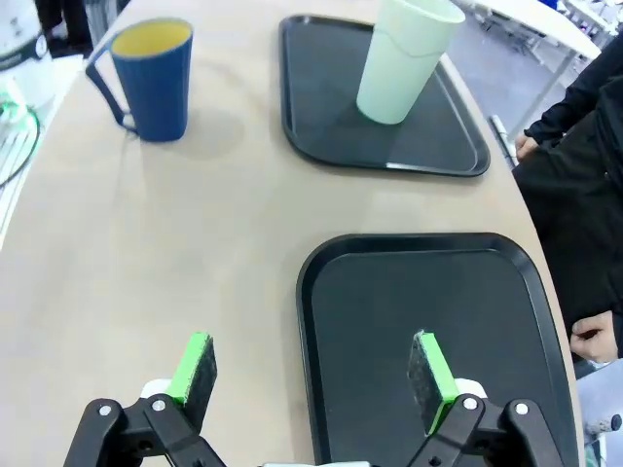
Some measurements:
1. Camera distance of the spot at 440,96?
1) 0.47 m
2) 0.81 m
1
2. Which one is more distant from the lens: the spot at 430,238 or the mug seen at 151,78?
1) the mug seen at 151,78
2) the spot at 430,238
2
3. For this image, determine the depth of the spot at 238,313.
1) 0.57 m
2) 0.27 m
2
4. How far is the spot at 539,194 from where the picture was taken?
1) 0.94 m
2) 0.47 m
2
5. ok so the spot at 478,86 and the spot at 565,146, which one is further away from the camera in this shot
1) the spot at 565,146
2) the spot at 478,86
2
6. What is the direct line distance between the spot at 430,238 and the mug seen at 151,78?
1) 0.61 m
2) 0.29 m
2
